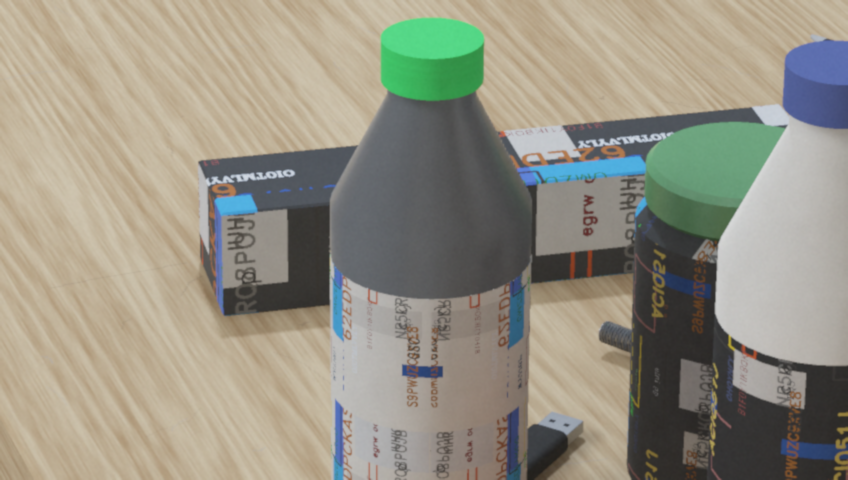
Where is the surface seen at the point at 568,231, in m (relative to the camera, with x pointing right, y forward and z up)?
(0.051, 1.286, 0.003)

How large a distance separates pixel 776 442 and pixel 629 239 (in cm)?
28.3

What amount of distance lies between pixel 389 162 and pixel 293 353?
0.202 meters

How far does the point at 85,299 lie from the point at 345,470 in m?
0.208

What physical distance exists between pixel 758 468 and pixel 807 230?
74 millimetres

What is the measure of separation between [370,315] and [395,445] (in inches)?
1.66

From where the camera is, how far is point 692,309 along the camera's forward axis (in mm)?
1110

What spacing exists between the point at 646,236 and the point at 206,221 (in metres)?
0.222

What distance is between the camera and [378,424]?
3.555 feet

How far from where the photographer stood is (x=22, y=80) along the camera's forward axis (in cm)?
144.7

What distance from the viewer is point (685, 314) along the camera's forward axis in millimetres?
1112

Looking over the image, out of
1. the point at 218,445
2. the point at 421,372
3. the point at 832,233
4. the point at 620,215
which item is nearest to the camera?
the point at 832,233

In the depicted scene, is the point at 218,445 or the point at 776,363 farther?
the point at 218,445

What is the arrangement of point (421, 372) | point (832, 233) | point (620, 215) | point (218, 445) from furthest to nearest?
1. point (620, 215)
2. point (218, 445)
3. point (421, 372)
4. point (832, 233)

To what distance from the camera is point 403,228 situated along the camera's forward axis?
1.054 m

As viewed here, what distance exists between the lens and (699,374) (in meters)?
1.118

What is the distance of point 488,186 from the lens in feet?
3.473

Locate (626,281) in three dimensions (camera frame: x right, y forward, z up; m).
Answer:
(0.072, 1.295, -0.015)

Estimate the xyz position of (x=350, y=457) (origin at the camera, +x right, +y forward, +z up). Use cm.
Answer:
(-2.2, 109.8, -6.5)

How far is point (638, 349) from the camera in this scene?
3.728ft

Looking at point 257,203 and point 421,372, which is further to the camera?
point 257,203

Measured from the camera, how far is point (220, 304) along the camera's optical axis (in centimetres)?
127.2
